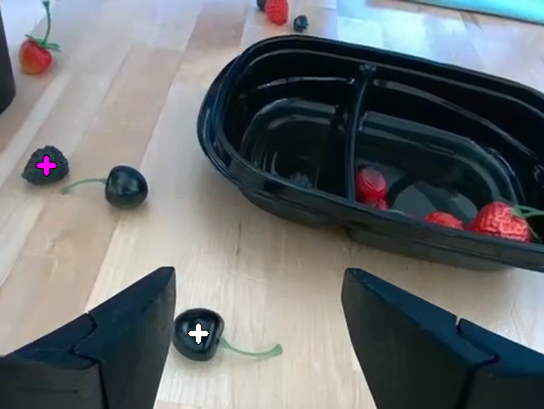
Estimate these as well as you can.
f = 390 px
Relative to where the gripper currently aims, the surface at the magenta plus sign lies 12.0 centimetres to the left and 0.6 centimetres up.
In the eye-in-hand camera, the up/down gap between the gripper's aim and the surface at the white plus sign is 5.6 centimetres down.
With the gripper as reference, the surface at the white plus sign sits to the left.
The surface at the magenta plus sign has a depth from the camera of 23.4 centimetres.
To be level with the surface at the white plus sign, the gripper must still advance 5.3 centimetres.
